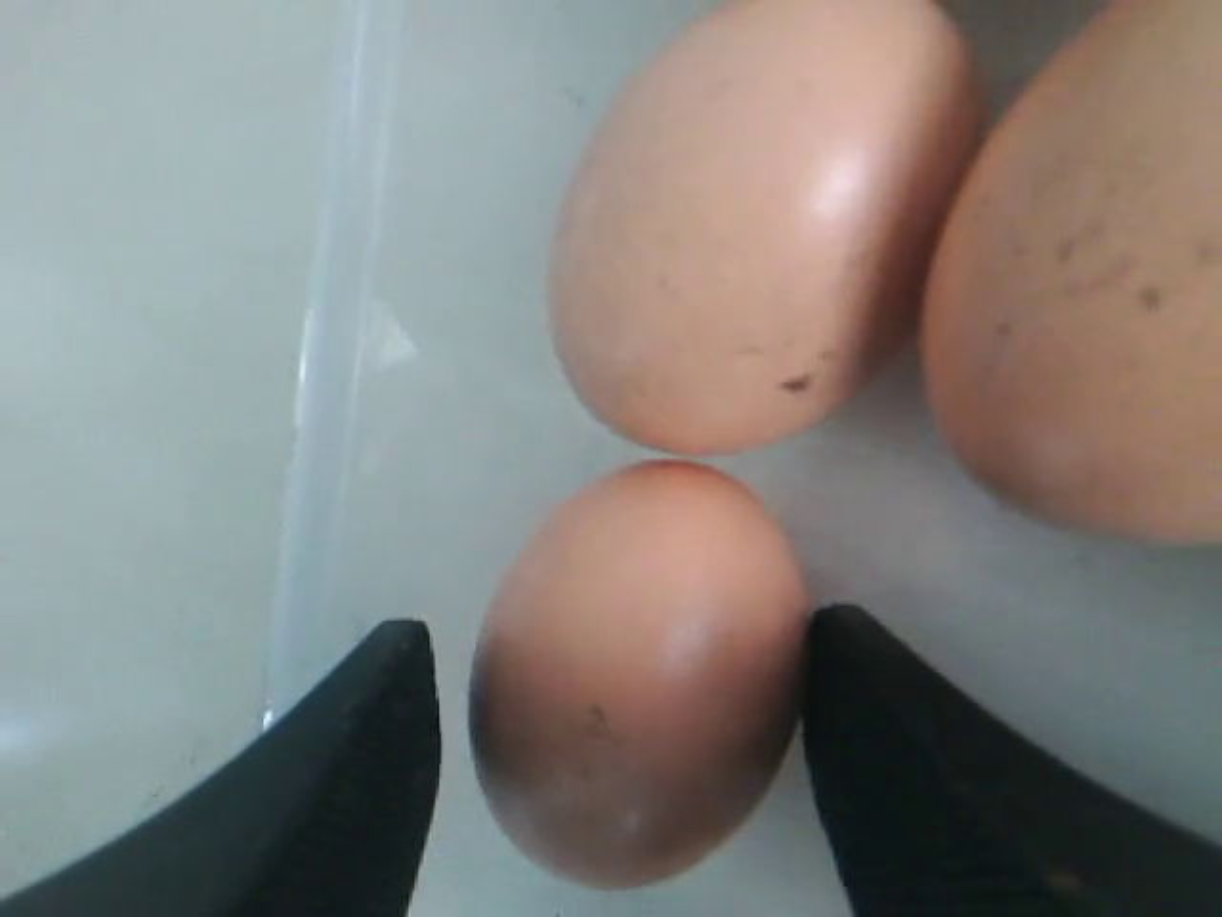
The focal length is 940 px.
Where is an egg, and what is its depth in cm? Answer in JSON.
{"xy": [638, 669], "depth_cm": 9.8}
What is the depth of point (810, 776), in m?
0.120
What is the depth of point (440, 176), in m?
0.186
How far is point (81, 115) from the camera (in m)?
0.325
